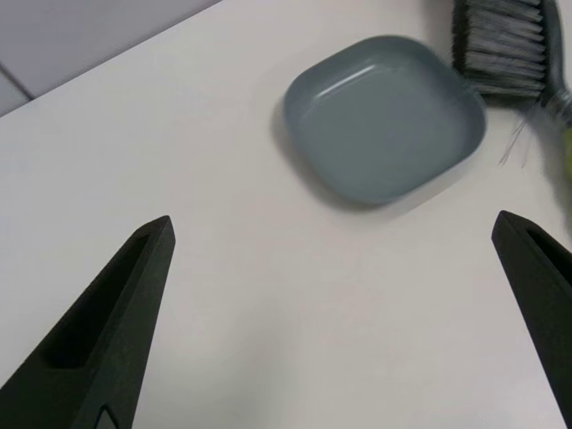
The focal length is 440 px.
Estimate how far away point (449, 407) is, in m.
0.270
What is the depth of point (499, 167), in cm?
32.7
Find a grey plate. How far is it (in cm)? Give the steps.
Position in the image: (385, 113)
Opposite edges: (307, 160), (456, 73)
Span in the image = √((456 - 307)² + (160 - 73)²) = 173 px
Real span ≈ 13.6 cm
Depth = focal length × real span / span in the image = 440 × 13.6 / 173 = 34.6 cm
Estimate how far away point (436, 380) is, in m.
0.277
